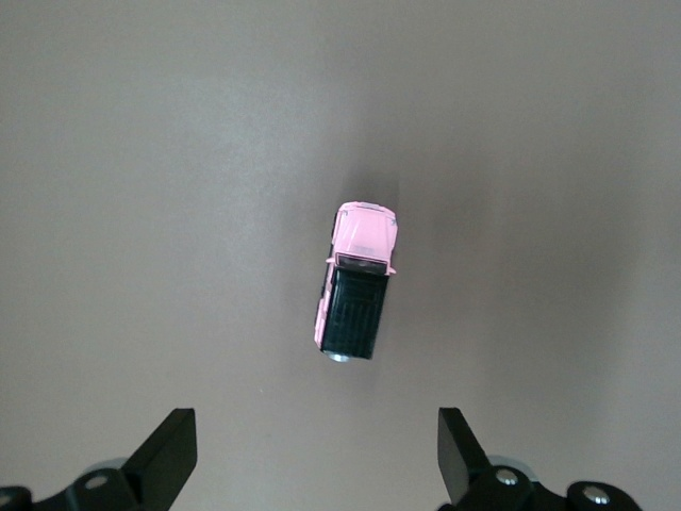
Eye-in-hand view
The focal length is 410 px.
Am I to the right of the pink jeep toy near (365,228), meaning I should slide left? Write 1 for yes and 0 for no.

0

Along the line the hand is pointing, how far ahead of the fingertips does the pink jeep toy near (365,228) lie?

0.172 metres

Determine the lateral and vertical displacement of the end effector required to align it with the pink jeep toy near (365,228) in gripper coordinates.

0.027 metres right, 0.073 metres up

